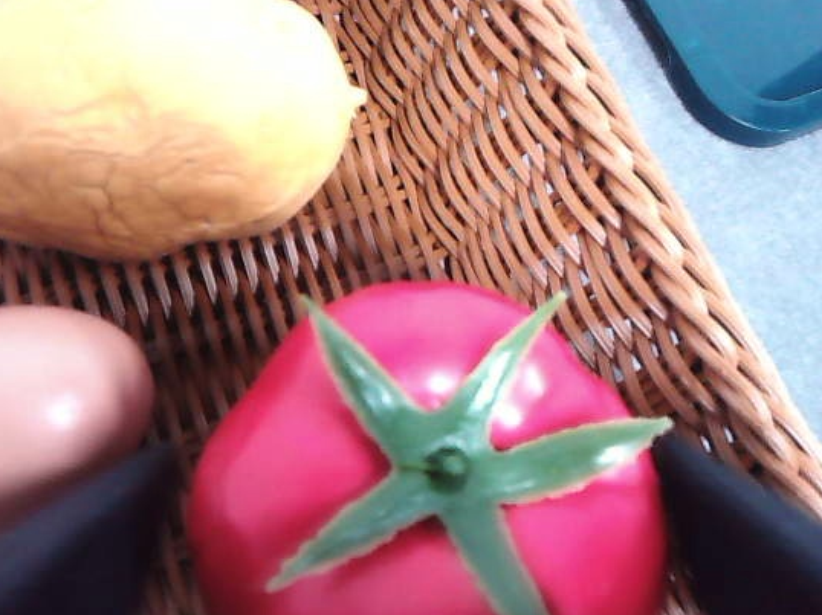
**In the frame, are the jaws right or left of the tomato at pixel (537, 556)?**
Left

**Given the tomato at pixel (537, 556), is the wicker basket at pixel (500, 168) down or up from it in the picture?**
Up

**Relative to where the wicker basket at pixel (500, 168) is, is the tomato at pixel (537, 556) farther from the lens or closer to it?**
Closer

